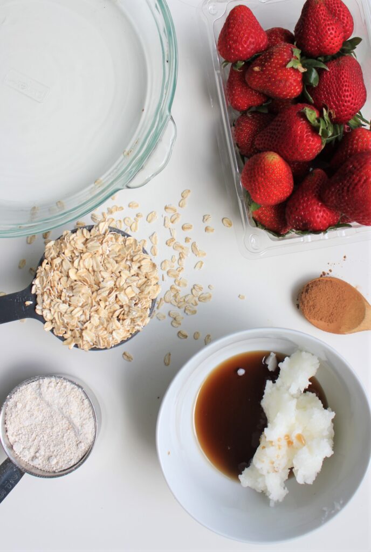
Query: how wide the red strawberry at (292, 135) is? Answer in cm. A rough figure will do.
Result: 4 cm
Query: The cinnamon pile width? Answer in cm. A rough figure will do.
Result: 4 cm
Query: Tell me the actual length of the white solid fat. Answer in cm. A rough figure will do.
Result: 12 cm
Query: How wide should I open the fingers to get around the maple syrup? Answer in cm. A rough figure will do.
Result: 10 cm
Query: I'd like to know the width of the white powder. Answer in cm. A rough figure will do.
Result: 8 cm
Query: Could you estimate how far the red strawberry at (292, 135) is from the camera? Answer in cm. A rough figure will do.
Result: 52 cm
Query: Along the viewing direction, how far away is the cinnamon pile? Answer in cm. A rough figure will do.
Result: 59 cm
